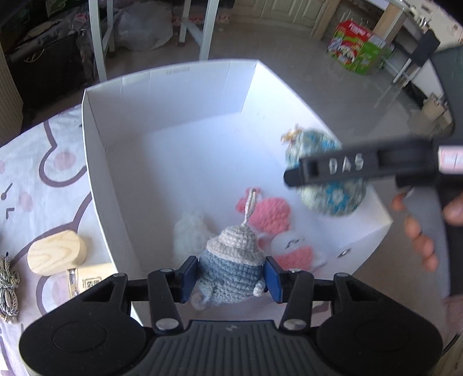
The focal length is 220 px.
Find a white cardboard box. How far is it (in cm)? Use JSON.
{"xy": [121, 95], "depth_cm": 22.6}
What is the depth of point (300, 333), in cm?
5.7
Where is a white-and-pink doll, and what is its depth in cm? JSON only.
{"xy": [292, 249], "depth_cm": 22.9}
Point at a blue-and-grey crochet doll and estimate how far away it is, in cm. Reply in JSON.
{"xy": [231, 266], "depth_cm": 13.0}
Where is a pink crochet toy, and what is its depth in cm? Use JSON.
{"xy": [270, 214], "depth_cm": 25.3}
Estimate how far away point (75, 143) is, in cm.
28.4
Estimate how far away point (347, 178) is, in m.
0.101
